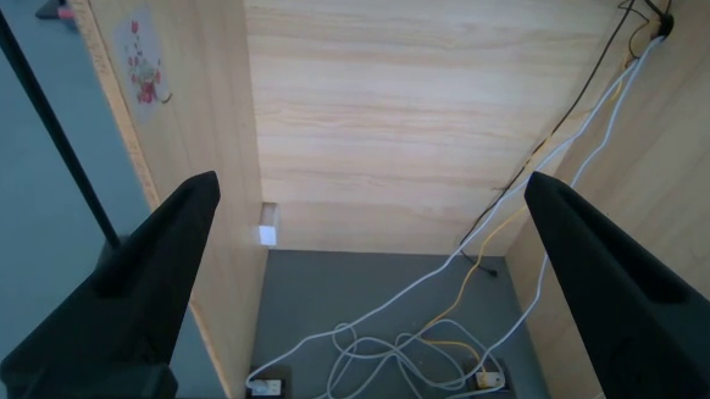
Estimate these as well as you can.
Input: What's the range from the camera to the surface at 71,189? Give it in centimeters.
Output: 127.7 centimeters
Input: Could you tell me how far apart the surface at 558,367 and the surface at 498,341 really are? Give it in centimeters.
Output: 14.7 centimeters
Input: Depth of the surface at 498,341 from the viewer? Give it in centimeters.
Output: 110.5 centimeters
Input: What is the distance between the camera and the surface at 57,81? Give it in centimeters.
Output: 166.1 centimeters
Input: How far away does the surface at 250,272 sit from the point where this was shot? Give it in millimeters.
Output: 923 millimeters
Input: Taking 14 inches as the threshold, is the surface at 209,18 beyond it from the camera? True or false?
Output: true
